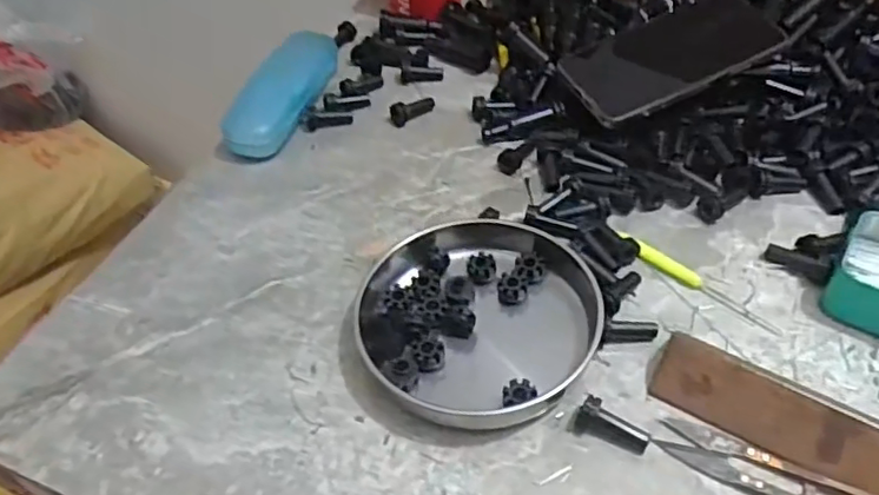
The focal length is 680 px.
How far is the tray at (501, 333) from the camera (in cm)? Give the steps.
Edges: (352, 325), (603, 324)
Real size ≈ 15.0 cm
Size in pixels = √((603 - 352)² + (325 - 324)²) = 251 px
Depth = focal length · real size / size in pixels = 680 · 15.0 / 251 = 40.6 cm
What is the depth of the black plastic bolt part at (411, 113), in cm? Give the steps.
Edges: (390, 121), (433, 98)
Real size ≈ 4.0 cm
Size in pixels = √((433 - 390)² + (121 - 98)²) = 49 px
Depth = focal length · real size / size in pixels = 680 · 4.0 / 49 = 55.5 cm
